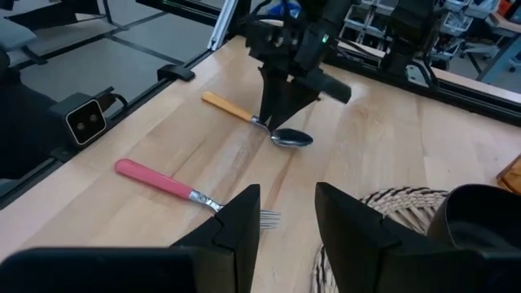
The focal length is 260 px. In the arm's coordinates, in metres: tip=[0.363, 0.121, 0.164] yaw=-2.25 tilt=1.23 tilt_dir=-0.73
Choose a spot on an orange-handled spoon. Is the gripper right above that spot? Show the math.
Orange-handled spoon: pixel (254, 120)
Going straight down, the gripper lands: below the image
Offset right in the image ≈ -0.001 m
Offset up in the image ≈ 0.260 m
Image right, in the arm's axes = (cos(yaw), sin(yaw)) = (cos(-2.25), sin(-2.25)) = (-0.628, -0.778)
Image up, in the arm's axes = (-sin(yaw), cos(yaw)) = (0.778, -0.628)
Move = offset right × image right + offset up × image up = -0.001 × (-0.628, -0.778) + 0.260 × (0.778, -0.628) = (0.203, -0.163) m
Goal = tip + move = (0.363, 0.121) + (0.203, -0.163) = (0.566, -0.042) m
Distance to move = √(0.203² + (-0.163)²) = 0.260 m
Lined up (within 0.02 m)? 0.260 ≥ 0.02, so no
